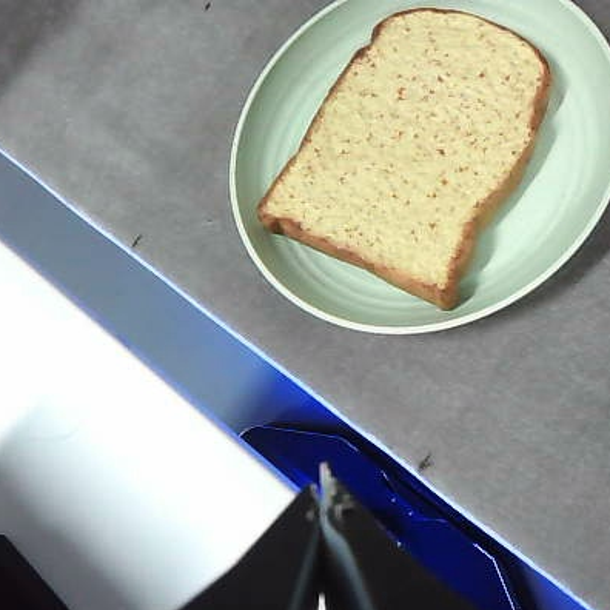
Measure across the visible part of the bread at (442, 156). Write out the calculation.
True size: about 11.3 cm
Opposite edges: (325, 98), (511, 190)
Size in pixels = sqrt((511 - 325)^2 + (190 - 98)^2) = 208 px
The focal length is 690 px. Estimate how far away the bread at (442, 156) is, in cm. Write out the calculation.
Distance from the camera = focal length * true size / size in pixels = 690 * 11.3 / 208 = 37.5 cm
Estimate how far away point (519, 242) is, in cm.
34.4
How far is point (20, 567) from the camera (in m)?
0.39
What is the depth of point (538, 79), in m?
0.34
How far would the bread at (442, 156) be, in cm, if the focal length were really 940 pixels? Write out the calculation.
Distance from the camera = focal length * true size / size in pixels = 940 * 11.3 / 208 = 51.1 cm
